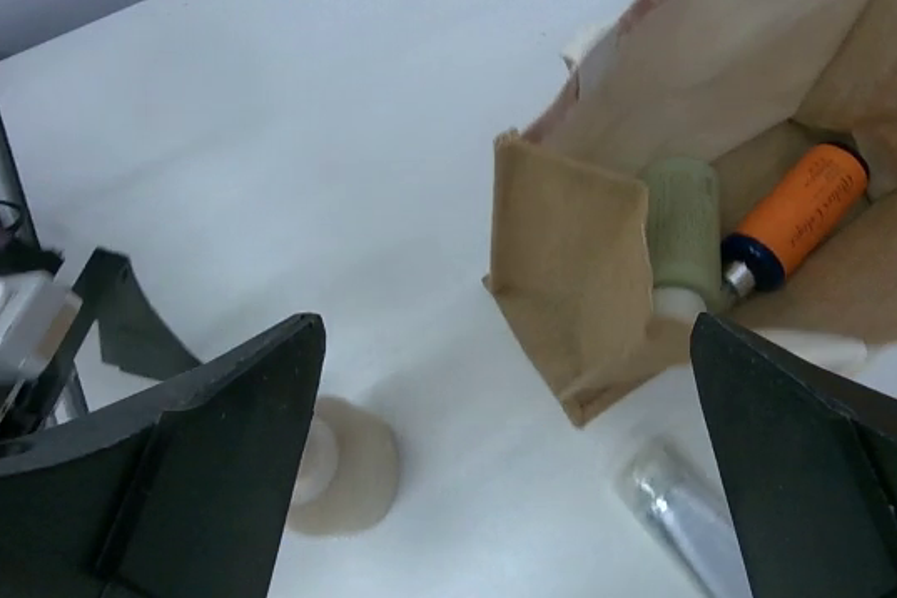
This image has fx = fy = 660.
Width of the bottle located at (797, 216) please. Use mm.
52 millimeters

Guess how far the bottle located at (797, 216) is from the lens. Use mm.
503 millimeters

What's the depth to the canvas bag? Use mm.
476 millimeters

